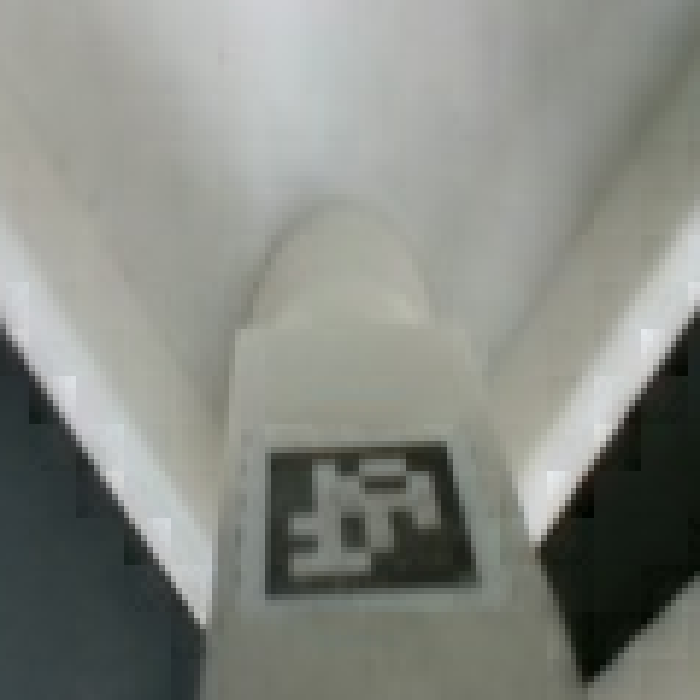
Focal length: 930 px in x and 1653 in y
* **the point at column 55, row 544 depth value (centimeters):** 17
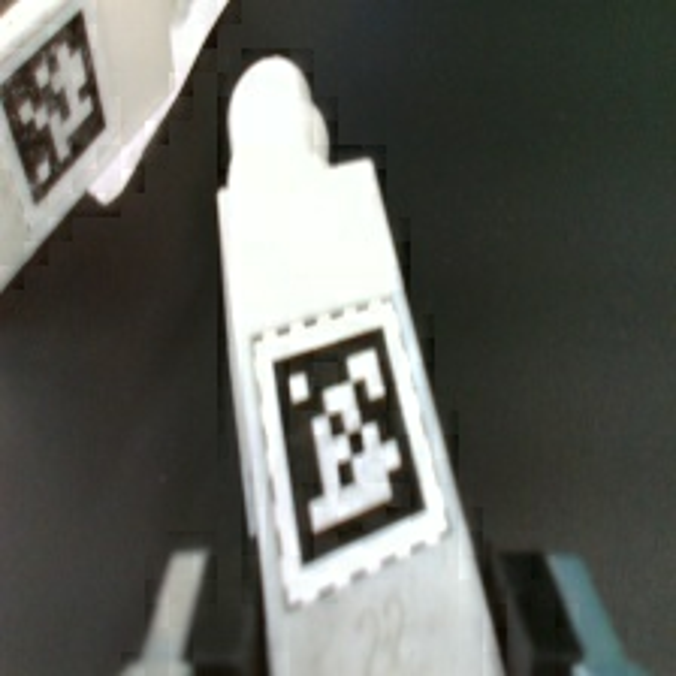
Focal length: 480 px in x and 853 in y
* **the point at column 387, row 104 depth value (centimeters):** 15
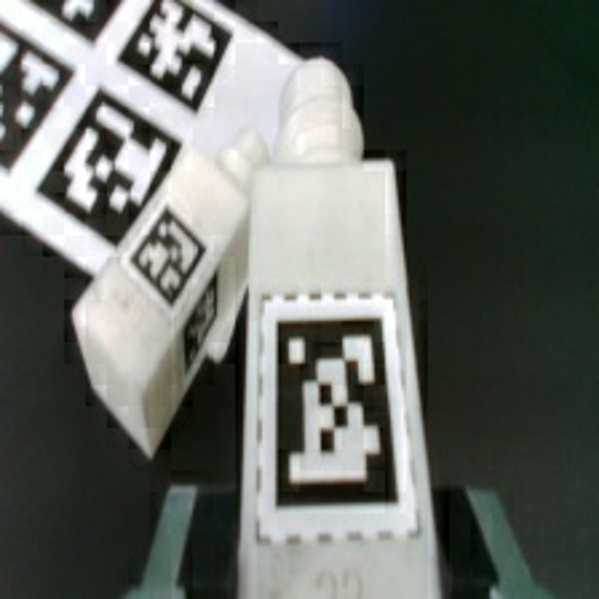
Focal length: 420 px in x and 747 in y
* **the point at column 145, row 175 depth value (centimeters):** 21
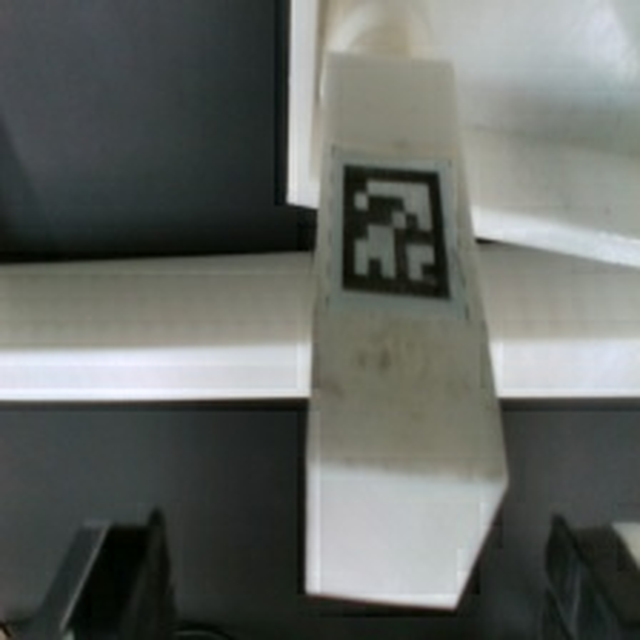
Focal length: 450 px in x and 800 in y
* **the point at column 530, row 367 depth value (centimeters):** 18
